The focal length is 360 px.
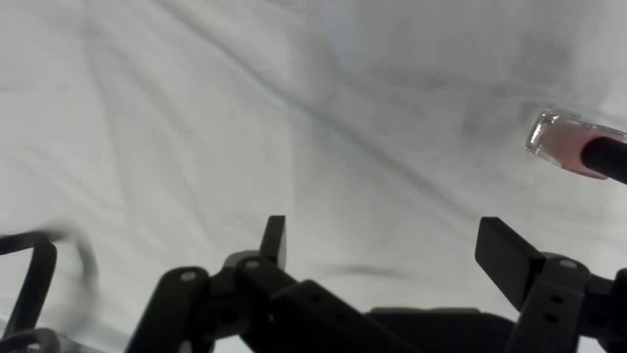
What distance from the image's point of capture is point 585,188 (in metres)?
0.24

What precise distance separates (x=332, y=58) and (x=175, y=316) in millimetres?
179

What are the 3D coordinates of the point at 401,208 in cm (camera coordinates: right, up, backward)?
(6.2, -2.1, -25.7)

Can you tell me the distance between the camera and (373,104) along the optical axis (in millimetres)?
233

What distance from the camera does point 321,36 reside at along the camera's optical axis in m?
0.22

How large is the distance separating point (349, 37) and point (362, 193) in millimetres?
104

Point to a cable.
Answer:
(34, 279)

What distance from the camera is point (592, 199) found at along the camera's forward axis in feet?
0.81

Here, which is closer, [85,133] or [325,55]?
[325,55]

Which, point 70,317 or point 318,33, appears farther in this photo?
point 70,317

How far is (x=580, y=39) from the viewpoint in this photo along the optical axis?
212mm

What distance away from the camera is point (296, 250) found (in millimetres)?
274

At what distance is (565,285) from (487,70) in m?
0.16

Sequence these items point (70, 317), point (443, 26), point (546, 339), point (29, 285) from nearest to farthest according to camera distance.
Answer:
1. point (546, 339)
2. point (443, 26)
3. point (29, 285)
4. point (70, 317)

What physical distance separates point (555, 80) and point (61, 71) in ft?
1.03

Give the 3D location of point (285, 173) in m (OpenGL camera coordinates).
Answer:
(-0.021, 0.004, -0.253)

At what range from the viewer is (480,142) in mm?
237

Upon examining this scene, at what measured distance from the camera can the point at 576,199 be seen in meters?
0.25
